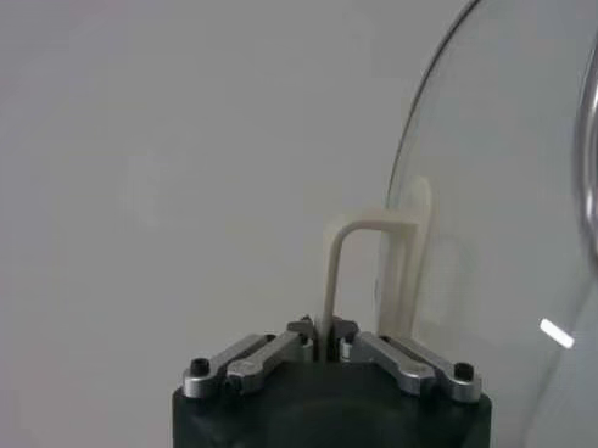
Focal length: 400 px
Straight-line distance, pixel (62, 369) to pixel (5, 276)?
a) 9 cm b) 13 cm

b

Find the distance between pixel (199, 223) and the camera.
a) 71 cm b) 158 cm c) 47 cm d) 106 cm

c

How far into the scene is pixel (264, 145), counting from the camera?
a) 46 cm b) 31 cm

a

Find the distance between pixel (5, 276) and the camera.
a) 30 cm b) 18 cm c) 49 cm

c

